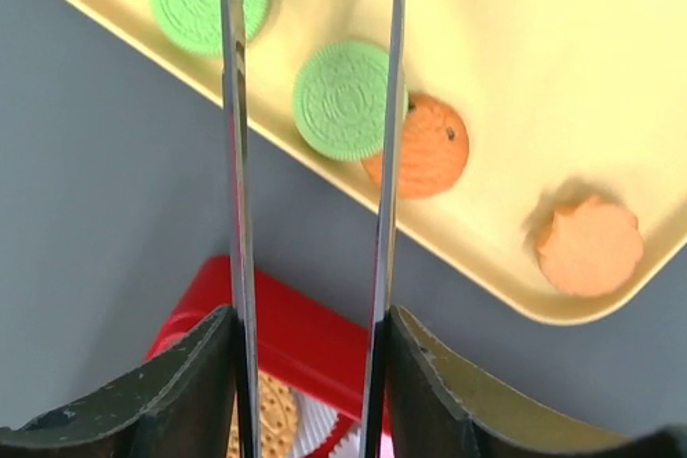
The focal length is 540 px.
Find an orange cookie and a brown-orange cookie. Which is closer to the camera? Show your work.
Orange cookie: at (279, 417), depth ≈ 24.3 cm
Brown-orange cookie: at (436, 145), depth ≈ 21.2 cm
Compare the depths: 21.2 < 24.3
Closer: brown-orange cookie
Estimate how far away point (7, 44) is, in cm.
21.2
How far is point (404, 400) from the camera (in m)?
0.11
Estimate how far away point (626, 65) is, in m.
0.21
